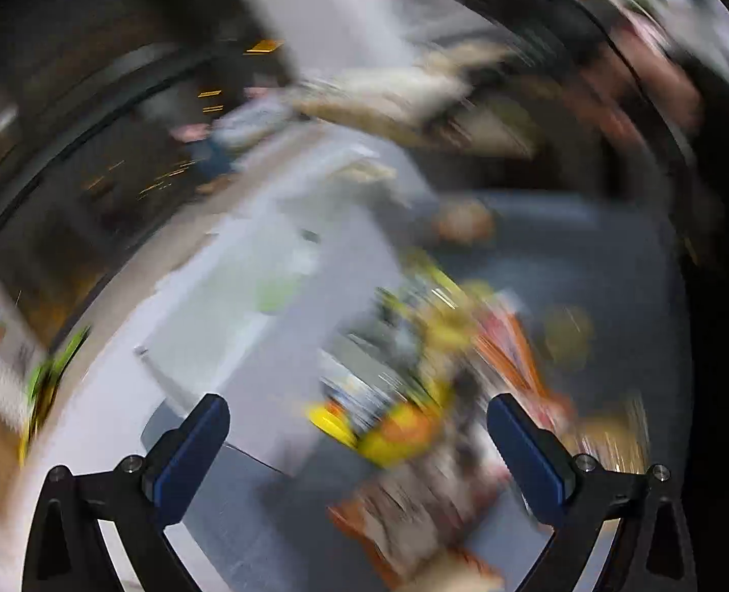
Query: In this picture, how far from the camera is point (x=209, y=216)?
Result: About 52.8 centimeters.
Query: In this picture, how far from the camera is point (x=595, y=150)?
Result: About 86.4 centimeters.
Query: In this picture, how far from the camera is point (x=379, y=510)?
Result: About 16.0 centimeters.
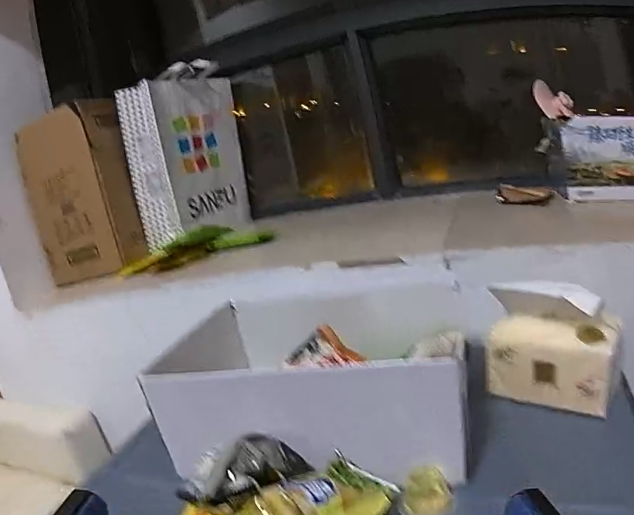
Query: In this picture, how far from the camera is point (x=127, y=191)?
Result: About 98.6 centimeters.
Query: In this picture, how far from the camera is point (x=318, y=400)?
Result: About 35.9 centimeters.
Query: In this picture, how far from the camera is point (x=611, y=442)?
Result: About 34.9 centimeters.
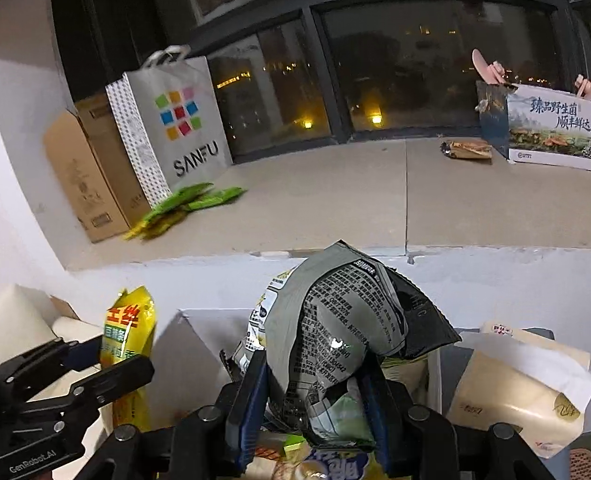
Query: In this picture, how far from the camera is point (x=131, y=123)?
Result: About 61.5 centimeters.
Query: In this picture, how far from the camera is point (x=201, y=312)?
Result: About 31.8 centimeters.
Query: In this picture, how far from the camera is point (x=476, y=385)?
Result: About 18.3 centimeters.
